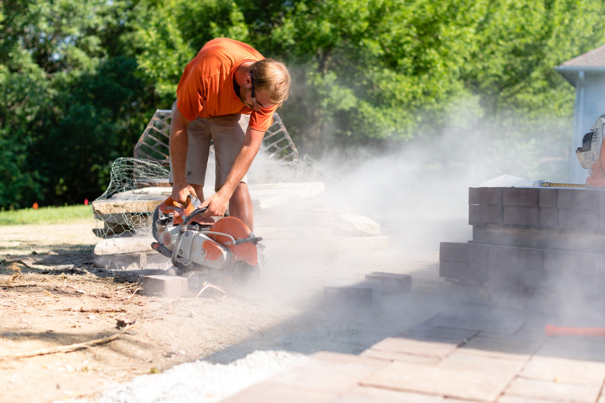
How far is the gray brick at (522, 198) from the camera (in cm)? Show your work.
Endpoints: (502, 196), (539, 197)
Actual size ≈ 23.2 cm
Size in the image = sqrt((539 - 502)^2 + (197 - 196)^2) = 37 px
Focal length ≈ 510 px
Depth = focal length * actual size / size in the image = 510 * 23.2 / 37 = 319.8 cm
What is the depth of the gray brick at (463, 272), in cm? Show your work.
Endpoints: (439, 268), (488, 273)
Actual size ≈ 33.4 cm
Size in the image = sqrt((488 - 439)^2 + (273 - 268)^2) = 49 px
Depth = focal length * actual size / size in the image = 510 * 33.4 / 49 = 347.6 cm
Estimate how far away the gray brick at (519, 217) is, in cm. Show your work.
Endpoints: (503, 214), (539, 215)
Actual size ≈ 23.1 cm
Size in the image = sqrt((539 - 503)^2 + (215 - 214)^2) = 36 px
Depth = focal length * actual size / size in the image = 510 * 23.1 / 36 = 327.2 cm
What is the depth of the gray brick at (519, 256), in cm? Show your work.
Endpoints: (488, 254), (543, 260)
Actual size ≈ 35.6 cm
Size in the image = sqrt((543 - 488)^2 + (260 - 254)^2) = 55 px
Depth = focal length * actual size / size in the image = 510 * 35.6 / 55 = 330.1 cm
